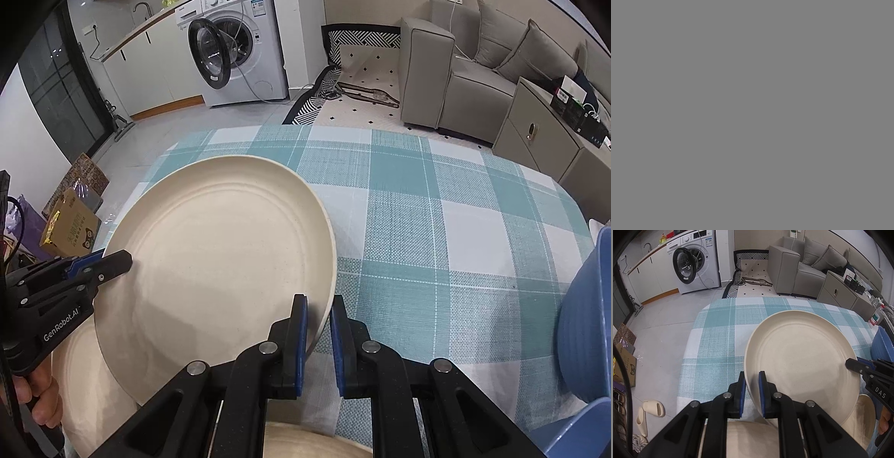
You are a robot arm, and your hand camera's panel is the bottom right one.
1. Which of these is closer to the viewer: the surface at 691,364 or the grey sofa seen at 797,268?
The surface at 691,364
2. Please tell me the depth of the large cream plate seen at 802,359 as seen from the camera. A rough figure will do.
Around 15 cm
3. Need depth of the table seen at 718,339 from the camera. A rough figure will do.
Around 21 cm
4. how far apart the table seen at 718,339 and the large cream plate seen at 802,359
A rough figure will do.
Around 16 cm
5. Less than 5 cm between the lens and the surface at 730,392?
No
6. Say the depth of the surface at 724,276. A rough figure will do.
Around 110 cm
